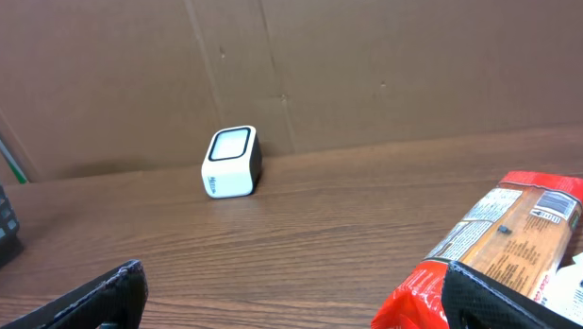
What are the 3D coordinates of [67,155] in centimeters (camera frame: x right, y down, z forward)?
(-60.5, -2.4, 82.2)

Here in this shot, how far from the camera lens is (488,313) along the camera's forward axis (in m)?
0.073

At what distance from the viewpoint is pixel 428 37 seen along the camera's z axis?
511mm

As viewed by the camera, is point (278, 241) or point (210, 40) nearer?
point (278, 241)

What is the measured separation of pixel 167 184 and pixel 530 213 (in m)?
0.614

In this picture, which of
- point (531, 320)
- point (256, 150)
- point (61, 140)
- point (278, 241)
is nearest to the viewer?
point (531, 320)

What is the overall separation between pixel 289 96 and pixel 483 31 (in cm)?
34.8

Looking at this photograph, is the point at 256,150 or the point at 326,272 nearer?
the point at 326,272

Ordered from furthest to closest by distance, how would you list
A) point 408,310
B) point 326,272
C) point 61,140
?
1. point 61,140
2. point 326,272
3. point 408,310

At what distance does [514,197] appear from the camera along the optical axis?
31.8cm

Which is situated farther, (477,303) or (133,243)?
(133,243)

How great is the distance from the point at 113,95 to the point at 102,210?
0.875 ft

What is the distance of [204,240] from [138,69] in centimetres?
42.7

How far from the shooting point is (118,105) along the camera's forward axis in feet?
2.327

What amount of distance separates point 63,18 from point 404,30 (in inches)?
26.82

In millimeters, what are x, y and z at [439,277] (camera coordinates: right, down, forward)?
(109, 83, 224)

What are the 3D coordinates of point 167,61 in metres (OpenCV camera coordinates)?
(-0.255, -0.211, 0.629)

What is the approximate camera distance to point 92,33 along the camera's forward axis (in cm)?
63.7

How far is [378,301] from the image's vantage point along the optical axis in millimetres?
295

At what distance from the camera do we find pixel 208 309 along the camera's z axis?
0.329 metres

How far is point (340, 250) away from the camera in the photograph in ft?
1.210

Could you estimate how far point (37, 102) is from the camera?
758 mm

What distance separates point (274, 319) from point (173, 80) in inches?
20.99
